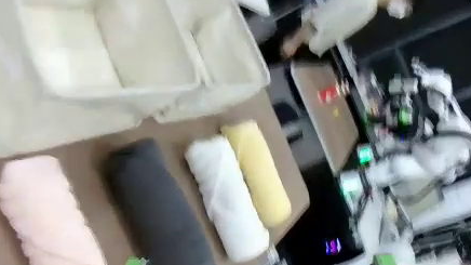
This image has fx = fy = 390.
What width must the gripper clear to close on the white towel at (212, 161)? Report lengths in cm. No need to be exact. 8 centimetres.
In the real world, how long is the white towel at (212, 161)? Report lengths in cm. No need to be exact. 21 centimetres.
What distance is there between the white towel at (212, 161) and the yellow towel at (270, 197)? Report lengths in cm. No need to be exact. 22 centimetres.
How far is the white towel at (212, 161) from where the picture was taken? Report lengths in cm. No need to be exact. 63 centimetres.
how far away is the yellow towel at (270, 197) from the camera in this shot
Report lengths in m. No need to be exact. 0.81 metres.
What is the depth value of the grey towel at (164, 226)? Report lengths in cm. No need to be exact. 47 centimetres.
